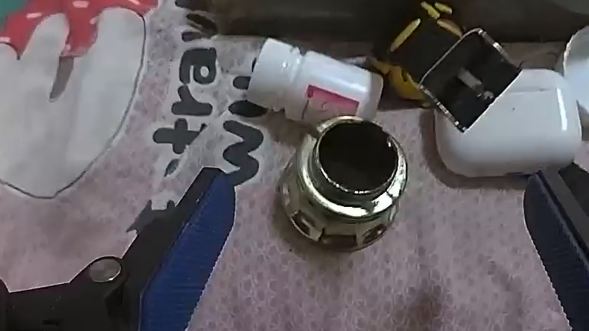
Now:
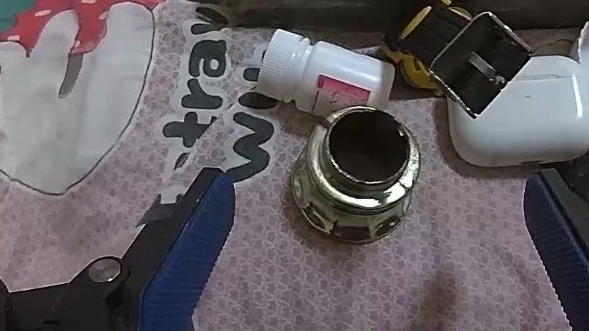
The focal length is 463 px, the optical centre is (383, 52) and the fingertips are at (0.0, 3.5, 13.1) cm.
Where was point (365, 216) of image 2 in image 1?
[352, 224]
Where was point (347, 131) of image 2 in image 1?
[336, 140]
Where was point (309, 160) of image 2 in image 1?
[299, 168]
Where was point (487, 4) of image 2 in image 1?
[474, 16]
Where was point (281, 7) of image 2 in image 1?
[270, 16]
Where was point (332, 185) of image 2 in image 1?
[321, 194]
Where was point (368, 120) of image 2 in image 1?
[358, 131]
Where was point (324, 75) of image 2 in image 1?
[314, 85]
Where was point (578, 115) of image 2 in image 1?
[562, 127]
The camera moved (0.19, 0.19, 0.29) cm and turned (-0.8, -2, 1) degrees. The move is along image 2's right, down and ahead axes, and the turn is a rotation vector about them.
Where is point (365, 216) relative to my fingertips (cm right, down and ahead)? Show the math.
Match in image 1: (352, 224)
Lens distortion: small
Without the rotation = (352, 224) rotated by (0.8, 2, -1) degrees = (371, 217)
Parallax in x = 371 - 365 = 6 px, too small to triangulate
Depth: about 13.9 cm
Right of the camera: about -0.6 cm
Down from the camera: about 5.1 cm
Offset = (right, down, depth) - fingertips = (-0.6, 5.1, 13.9) - (0.0, 3.5, 13.1) = (-0.6, 1.6, 0.8) cm
Would the fingertips close on that exact spot? no
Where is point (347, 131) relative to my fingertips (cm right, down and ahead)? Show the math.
Match in image 1: (336, 140)
Lens distortion: small
Without the rotation = (336, 140) rotated by (0.8, 2, -1) degrees = (354, 134)
Parallax in x = 354 - 347 = 7 px, too small to triangulate
Depth: about 14.3 cm
Right of the camera = (x - centre x) * depth / focal length = (347 - 383) * 14.3 / 463 = -1.1 cm
Down from the camera = (y - centre y) * depth / focal length = (131 - 52) * 14.3 / 463 = 2.4 cm
Offset = (right, down, depth) - fingertips = (-1.1, 2.4, 14.3) - (0.0, 3.5, 13.1) = (-1.1, -1.1, 1.2) cm
Would the fingertips close on that exact spot? maybe
